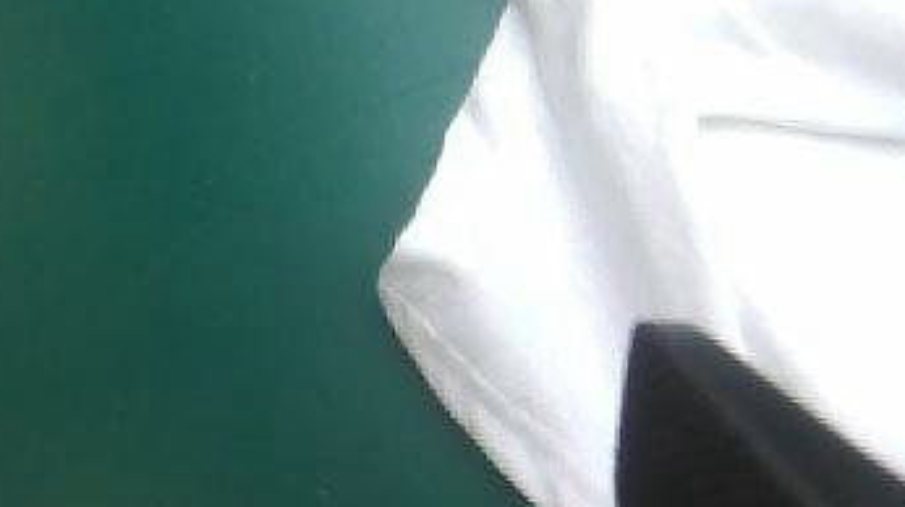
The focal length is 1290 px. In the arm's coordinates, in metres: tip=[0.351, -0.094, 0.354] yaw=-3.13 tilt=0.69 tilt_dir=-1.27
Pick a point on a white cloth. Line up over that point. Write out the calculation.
White cloth: at (788, 113)
Going straight down, the gripper lands at: (497, 445)
Offset right in the image ≈ 0.091 m
Offset up in the image ≈ 0.092 m
Image right, in the arm's axes = (cos(yaw), sin(yaw)) = (cos(-3.13), sin(-3.13)) = (-1.000, -0.012)
Image up, in the arm's axes = (-sin(yaw), cos(yaw)) = (0.012, -1.000)
Move = offset right × image right + offset up × image up = 0.091 × (-1.000, -0.012) + 0.092 × (0.012, -1.000) = (-0.090, -0.093) m
New position = tip + move = (0.351, -0.094) + (-0.090, -0.093) = (0.261, -0.187) m
Length of the move = √((-0.090)² + (-0.093)²) = 0.129 m
Lined up already (within 0.02 m)? 0.129 ≥ 0.02, so no
